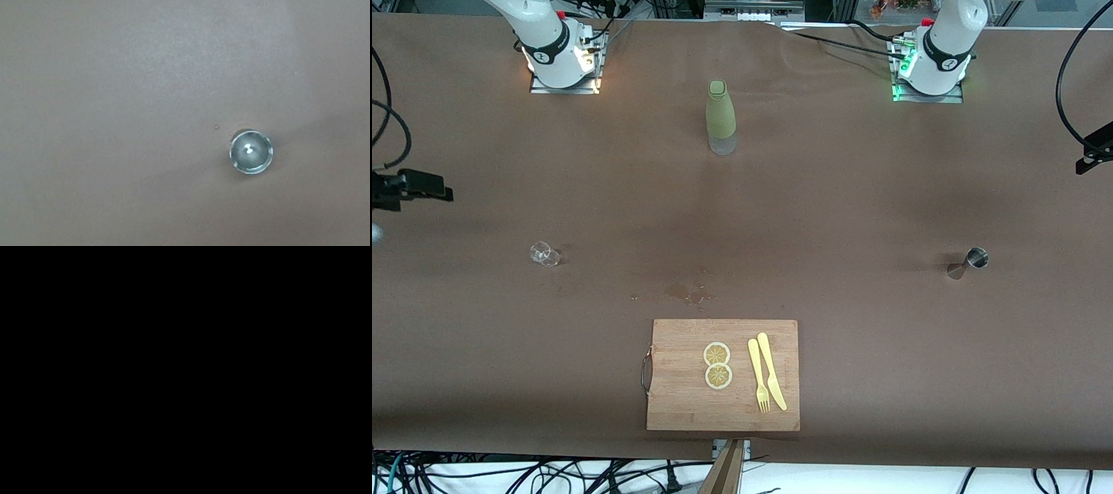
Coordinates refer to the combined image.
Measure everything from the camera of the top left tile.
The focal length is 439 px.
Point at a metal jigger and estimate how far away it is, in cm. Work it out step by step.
Pixel: (251, 152)
Endpoints: (229, 152), (273, 152)
Size in pixels = 273 - 229 = 44 px
Actual size ≈ 5.9 cm
Depth = focal length * actual size / size in pixels = 439 * 5.9 / 44 = 58.9 cm
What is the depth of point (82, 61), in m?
0.57
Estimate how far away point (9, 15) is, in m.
0.56
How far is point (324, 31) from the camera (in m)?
0.58
